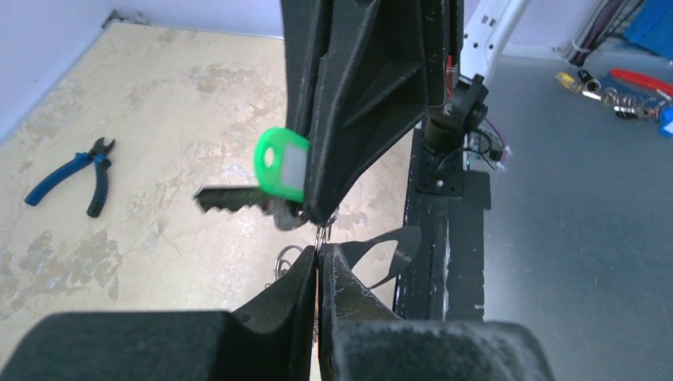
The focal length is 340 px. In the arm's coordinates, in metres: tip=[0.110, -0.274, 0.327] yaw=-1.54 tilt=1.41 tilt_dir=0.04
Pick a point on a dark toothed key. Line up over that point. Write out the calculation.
Dark toothed key: at (228, 198)
Spot straight below the gripper: (323, 248)
Gap right in the picture ≈ -0.023 m
Gap up in the picture ≈ -0.007 m, ignoring height (the point only appears above the landing spot because of the viewpoint)
Picture right, in the arm's axes = (cos(yaw), sin(yaw)) = (cos(-1.54), sin(-1.54)) = (0.031, -1.000)
Picture up, in the arm's axes = (-sin(yaw), cos(yaw)) = (1.000, 0.031)
Move = gap right × picture right + gap up × picture up = -0.023 × (0.031, -1.000) + (-0.007) × (1.000, 0.031) = (-0.008, 0.023) m
Goal = tip + move = (0.110, -0.274) + (-0.008, 0.023) = (0.102, -0.251) m
Distance to move = √((-0.008)² + 0.023²) = 0.024 m
Lined up before moving (within 0.02 m)? 0.024 ≥ 0.02, so no
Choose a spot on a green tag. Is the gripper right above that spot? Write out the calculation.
Green tag: at (281, 150)
Spot straight below the gripper: (323, 248)
Gap right in the picture ≈ -0.011 m
Gap up in the picture ≈ 0.012 m
Picture right, in the arm's axes = (cos(yaw), sin(yaw)) = (cos(-1.54), sin(-1.54)) = (0.031, -1.000)
Picture up, in the arm's axes = (-sin(yaw), cos(yaw)) = (1.000, 0.031)
Move = gap right × picture right + gap up × picture up = -0.011 × (0.031, -1.000) + 0.012 × (1.000, 0.031) = (0.012, 0.011) m
Goal = tip + move = (0.110, -0.274) + (0.012, 0.011) = (0.122, -0.263) m
Distance to move = √(0.012² + 0.011²) = 0.016 m
Lined up (within 0.02 m)? 0.016 < 0.02, so yes
